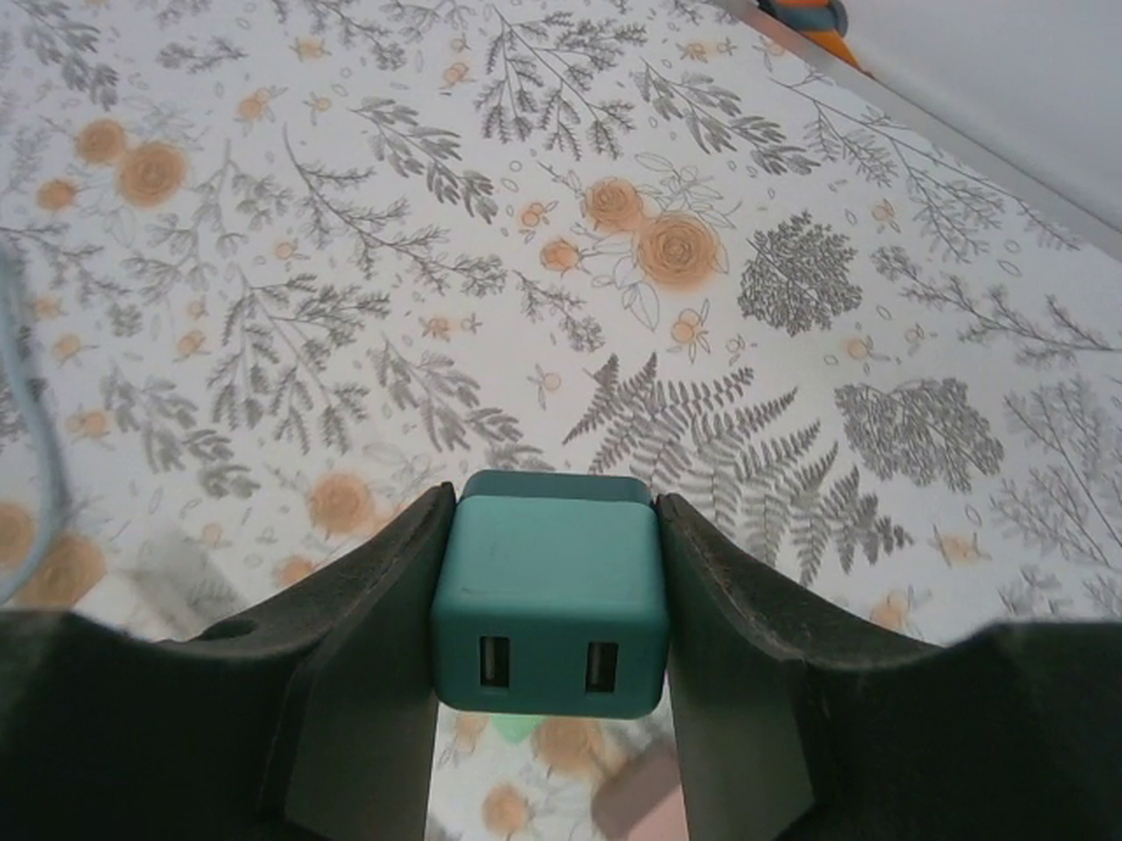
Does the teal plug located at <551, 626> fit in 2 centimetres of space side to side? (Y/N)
N

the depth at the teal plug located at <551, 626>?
About 11.1 centimetres.

